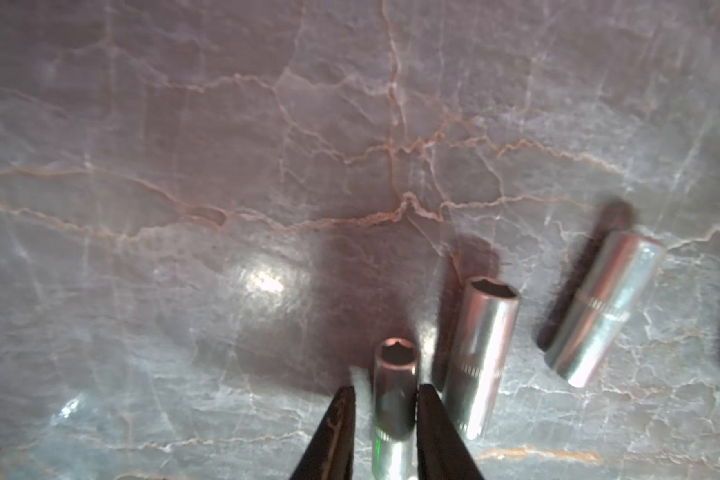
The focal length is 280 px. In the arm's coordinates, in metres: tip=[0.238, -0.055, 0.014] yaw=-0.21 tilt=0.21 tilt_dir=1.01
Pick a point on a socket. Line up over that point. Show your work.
Socket: at (395, 373)
Where the gripper would land: (385, 398)
Error right in the image ≈ 0.003 m
Error up in the image ≈ 0.016 m
Image right, in the arm's axes = (cos(yaw), sin(yaw)) = (cos(-0.21), sin(-0.21)) = (0.978, -0.208)
Image up, in the arm's axes = (-sin(yaw), cos(yaw)) = (0.208, 0.978)
Move = error right × image right + error up × image up = 0.003 × (0.978, -0.208) + 0.016 × (0.208, 0.978) = (0.006, 0.015) m
Goal = tip + move = (0.238, -0.055) + (0.006, 0.015) = (0.244, -0.040) m
Length of the move = √(0.006² + 0.015²) = 0.016 m
Lined up before moving (within 0.02 m)? 0.016 < 0.02, so yes
